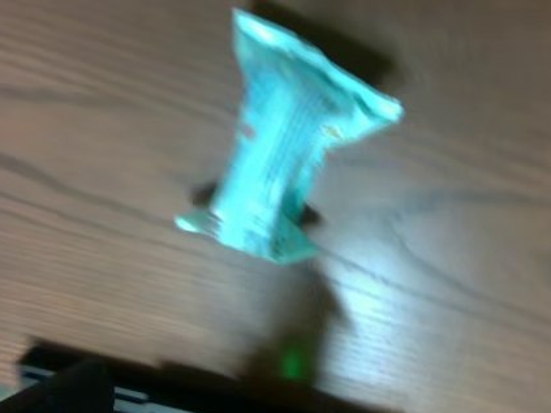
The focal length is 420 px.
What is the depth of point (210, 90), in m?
0.227
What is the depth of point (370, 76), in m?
0.215
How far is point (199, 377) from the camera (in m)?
0.325
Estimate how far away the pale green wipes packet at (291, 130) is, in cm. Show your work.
Actual span ≈ 10.2 cm
Edge pixels: (246, 251), (321, 53)
Span in pixels = √((321 − 246)² + (251 − 53)²) = 212 px
Depth = focal length × actual span / span in pixels = 420 × 10.2 / 212 = 20.2 cm
